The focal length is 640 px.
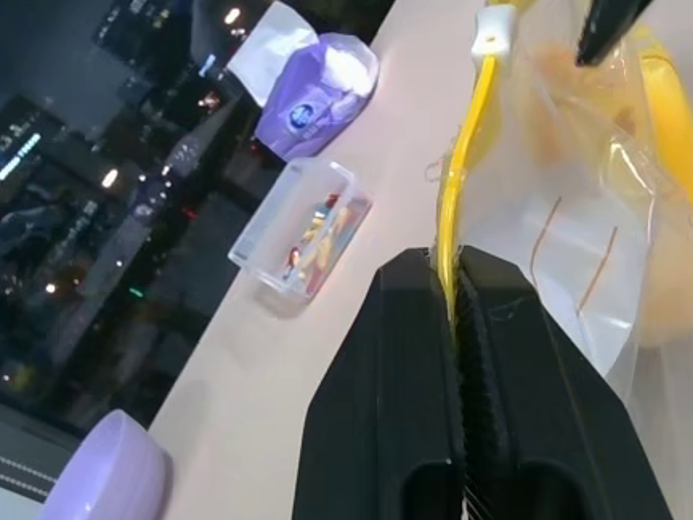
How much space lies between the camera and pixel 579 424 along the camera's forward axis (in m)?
0.063

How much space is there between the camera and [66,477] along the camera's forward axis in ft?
1.513

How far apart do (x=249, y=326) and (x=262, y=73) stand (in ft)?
0.971

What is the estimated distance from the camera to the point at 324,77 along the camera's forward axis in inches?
23.96

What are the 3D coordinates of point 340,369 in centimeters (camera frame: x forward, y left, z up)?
(7.0, 0.1, -1.2)

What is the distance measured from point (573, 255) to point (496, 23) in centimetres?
6.7

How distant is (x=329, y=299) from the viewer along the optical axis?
0.421 m

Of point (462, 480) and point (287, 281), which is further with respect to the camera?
point (287, 281)

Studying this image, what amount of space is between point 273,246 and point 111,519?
0.772ft

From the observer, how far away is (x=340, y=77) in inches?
24.07

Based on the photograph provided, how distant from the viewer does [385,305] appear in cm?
7.6

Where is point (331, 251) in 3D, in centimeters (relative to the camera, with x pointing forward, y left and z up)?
(44.6, 1.0, 0.7)

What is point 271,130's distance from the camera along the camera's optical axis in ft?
1.989

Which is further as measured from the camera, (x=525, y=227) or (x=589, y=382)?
(x=525, y=227)

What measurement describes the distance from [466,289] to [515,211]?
56 mm

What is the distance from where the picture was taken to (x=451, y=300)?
8.2 centimetres

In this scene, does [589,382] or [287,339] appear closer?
[589,382]
